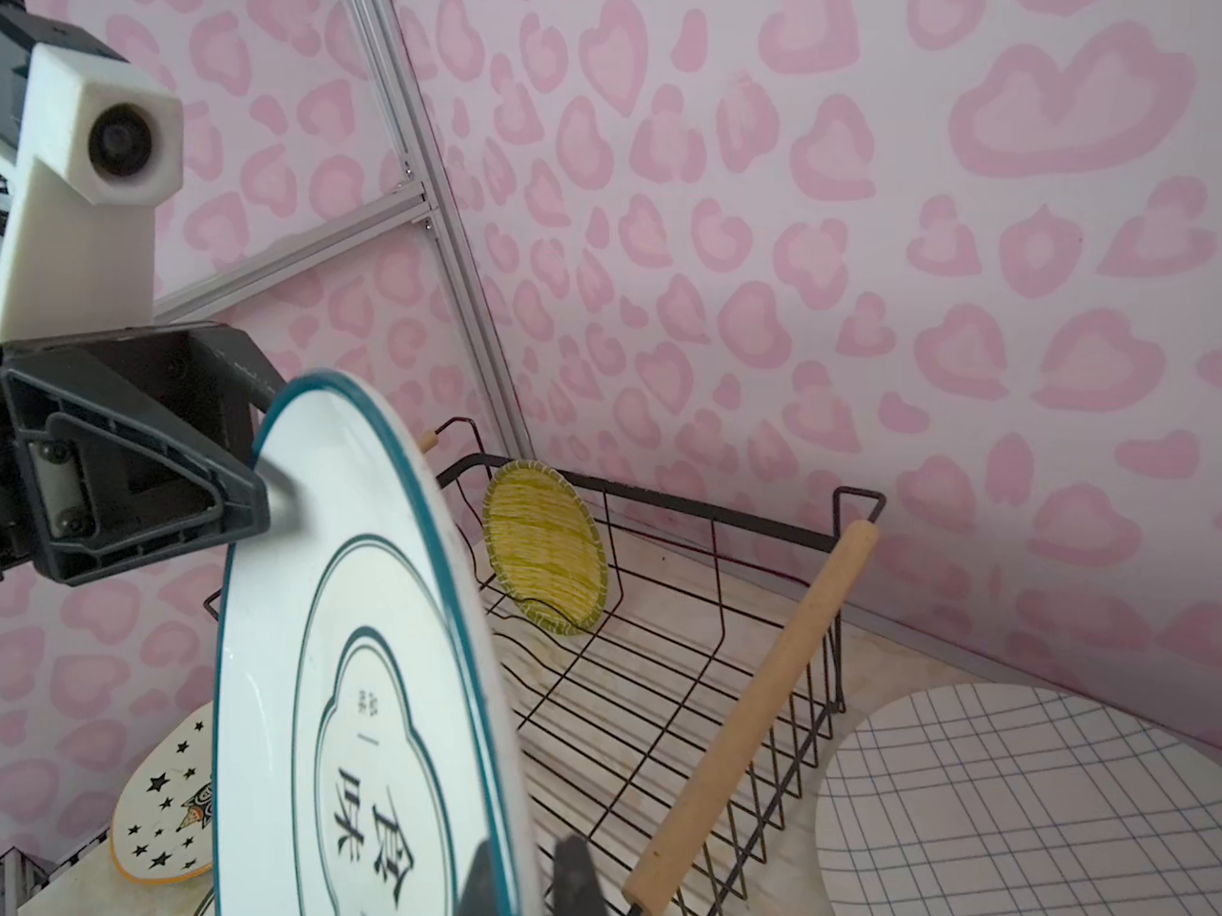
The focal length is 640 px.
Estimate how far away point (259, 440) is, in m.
0.182
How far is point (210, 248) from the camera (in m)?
0.659
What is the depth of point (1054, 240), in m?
0.367
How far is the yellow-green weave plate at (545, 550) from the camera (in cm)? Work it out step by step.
Real size ≈ 17.5 cm
Opposite edges: (521, 460), (571, 635)
Size in the image = √((571 − 521)² + (635 − 460)²) = 182 px
Depth = focal length × real size ÷ size in the image = 640 × 17.5 ÷ 182 = 61.5 cm
